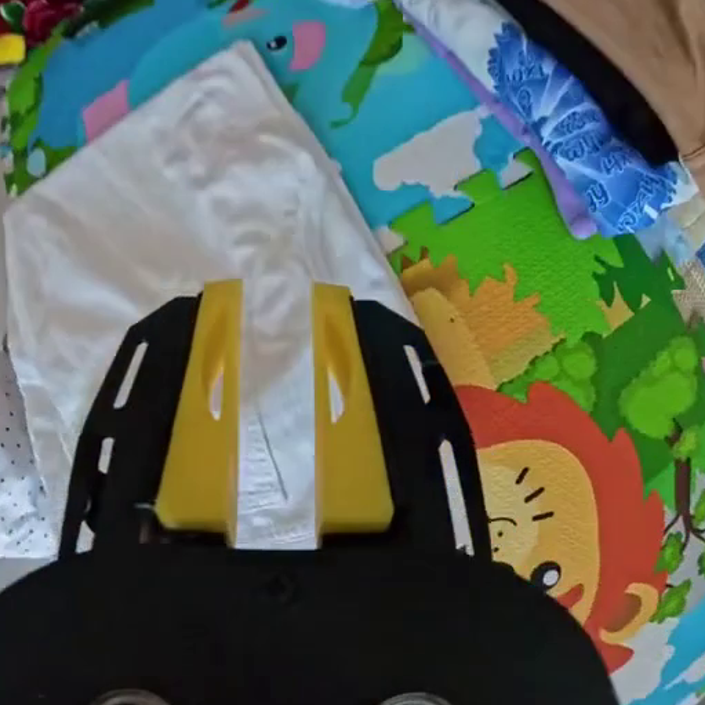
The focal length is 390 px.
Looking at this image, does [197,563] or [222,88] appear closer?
[197,563]

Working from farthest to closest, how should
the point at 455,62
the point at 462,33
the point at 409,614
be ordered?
the point at 455,62 > the point at 462,33 > the point at 409,614

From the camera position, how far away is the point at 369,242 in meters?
0.386

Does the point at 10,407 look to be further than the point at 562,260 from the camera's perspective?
Yes

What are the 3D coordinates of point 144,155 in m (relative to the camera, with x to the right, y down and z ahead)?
(-0.262, -0.250, 0.404)

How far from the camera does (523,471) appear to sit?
37.8cm

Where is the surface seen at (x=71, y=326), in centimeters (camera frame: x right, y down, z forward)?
(-35.1, -2.3, 40.2)

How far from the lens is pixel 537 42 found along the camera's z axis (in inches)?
10.85

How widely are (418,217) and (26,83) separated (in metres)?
0.806

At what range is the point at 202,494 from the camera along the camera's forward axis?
0.208 feet

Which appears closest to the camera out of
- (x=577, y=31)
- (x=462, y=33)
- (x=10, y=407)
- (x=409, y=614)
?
(x=409, y=614)

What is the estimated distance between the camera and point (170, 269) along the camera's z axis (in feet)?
1.276

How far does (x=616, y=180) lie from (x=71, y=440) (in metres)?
0.632

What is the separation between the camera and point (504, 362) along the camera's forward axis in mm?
388

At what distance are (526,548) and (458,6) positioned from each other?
0.571 m

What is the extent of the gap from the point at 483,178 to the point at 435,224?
3.18 inches

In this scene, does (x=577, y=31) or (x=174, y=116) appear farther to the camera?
(x=174, y=116)

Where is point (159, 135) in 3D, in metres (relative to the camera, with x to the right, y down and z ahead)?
(-0.241, -0.274, 0.400)

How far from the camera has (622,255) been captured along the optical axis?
0.381 meters

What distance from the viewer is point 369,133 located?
41.4 centimetres

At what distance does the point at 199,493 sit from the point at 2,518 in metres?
0.743

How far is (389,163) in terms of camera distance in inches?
16.16

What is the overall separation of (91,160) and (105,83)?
0.178 m
